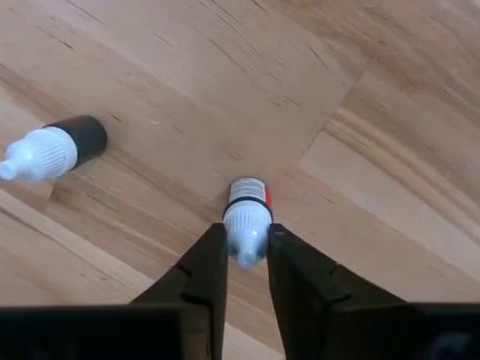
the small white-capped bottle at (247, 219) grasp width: 16 millimeters
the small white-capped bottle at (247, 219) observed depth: 105 millimeters
